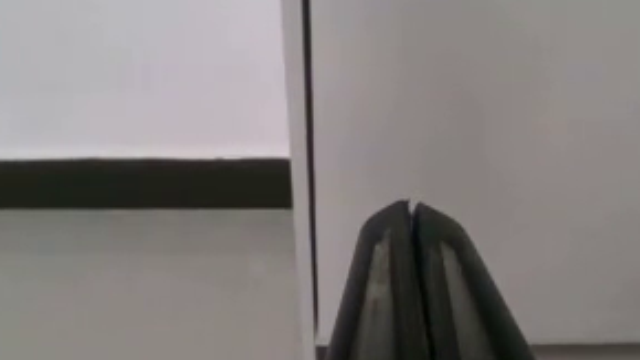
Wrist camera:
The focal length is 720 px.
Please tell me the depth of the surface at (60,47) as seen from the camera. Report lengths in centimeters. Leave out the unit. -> 55.5
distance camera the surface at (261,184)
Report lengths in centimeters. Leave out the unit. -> 63.4
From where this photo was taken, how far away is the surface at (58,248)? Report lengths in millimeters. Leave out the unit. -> 626
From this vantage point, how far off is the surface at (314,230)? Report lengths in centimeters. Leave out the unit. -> 36.8
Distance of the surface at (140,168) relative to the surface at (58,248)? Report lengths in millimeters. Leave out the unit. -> 99
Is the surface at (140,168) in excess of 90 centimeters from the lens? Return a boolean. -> false
